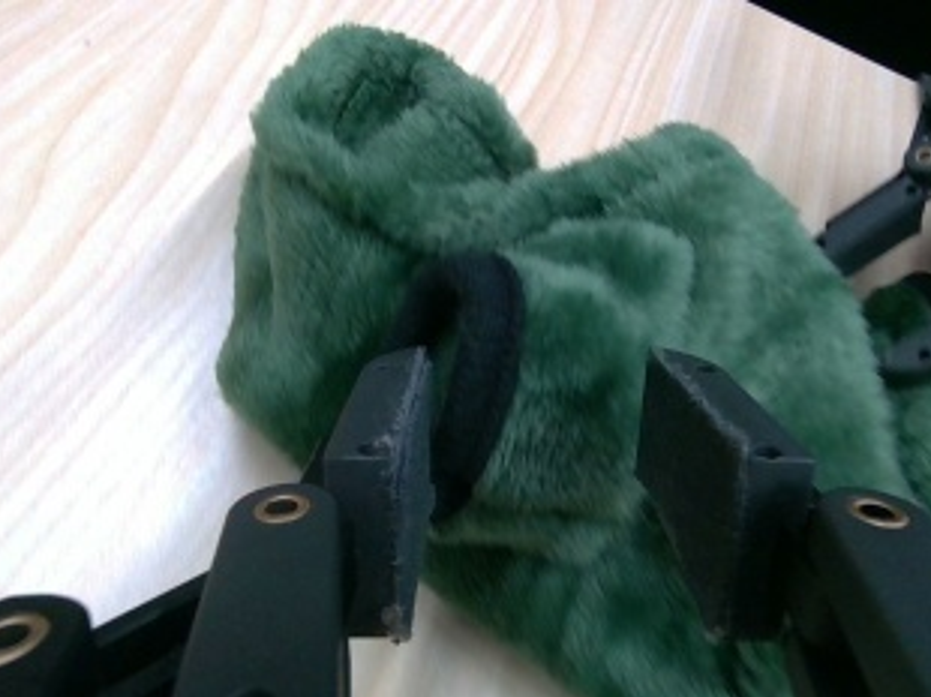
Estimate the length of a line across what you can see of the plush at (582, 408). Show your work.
Physical size ~ 12.8 cm
Opposite edges: (462, 609), (736, 153)
Size in the image = sqrt((736 - 462)**2 + (609 - 153)**2) = 532 px
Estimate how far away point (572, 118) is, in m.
0.244
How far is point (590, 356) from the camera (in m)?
0.120
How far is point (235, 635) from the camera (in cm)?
5.2
